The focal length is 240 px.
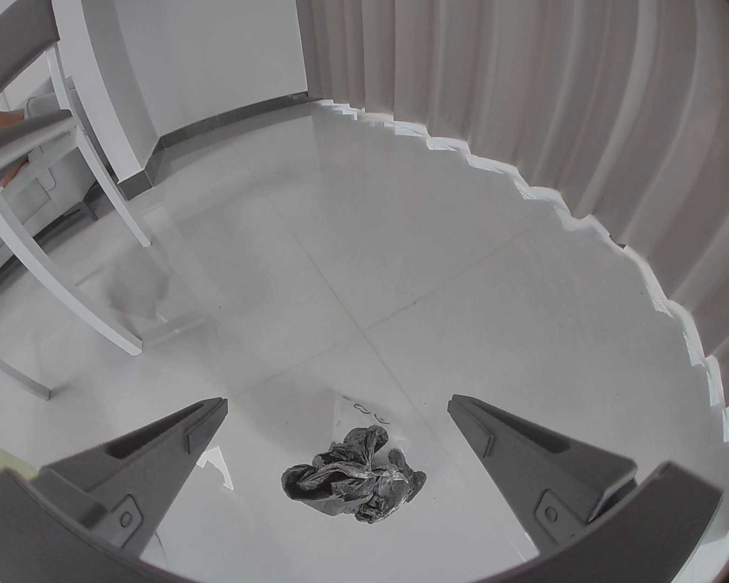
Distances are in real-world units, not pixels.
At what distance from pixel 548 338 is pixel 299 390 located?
42.9cm

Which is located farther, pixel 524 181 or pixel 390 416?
pixel 524 181

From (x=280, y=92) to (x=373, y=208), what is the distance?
1.54 m

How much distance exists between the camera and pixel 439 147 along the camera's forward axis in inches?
33.99

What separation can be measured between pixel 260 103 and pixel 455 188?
5.147 ft

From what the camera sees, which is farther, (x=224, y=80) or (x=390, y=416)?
(x=224, y=80)

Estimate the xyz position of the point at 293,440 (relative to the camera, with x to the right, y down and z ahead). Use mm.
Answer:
(-91, 201, 281)

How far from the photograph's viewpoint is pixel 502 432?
65 millimetres

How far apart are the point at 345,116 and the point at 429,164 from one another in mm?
795

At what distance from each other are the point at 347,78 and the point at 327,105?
1.202ft

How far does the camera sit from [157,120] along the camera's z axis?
96.3 centimetres

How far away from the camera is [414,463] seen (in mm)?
269

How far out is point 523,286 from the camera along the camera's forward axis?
1.446 ft

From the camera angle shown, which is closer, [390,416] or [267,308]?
[390,416]

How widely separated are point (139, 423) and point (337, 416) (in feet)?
1.11

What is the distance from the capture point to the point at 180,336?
361mm

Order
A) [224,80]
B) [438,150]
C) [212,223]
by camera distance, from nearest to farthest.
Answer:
[212,223] → [438,150] → [224,80]

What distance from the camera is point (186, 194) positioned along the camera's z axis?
684mm

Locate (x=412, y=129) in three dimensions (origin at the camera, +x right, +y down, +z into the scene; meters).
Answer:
(0.241, -0.743, 0.970)

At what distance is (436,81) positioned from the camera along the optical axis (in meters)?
0.69

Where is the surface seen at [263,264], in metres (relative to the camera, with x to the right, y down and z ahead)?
(-0.211, -0.057, 0.471)

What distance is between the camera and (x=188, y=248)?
1.660 ft

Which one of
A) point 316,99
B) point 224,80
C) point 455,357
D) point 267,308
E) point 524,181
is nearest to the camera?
point 455,357
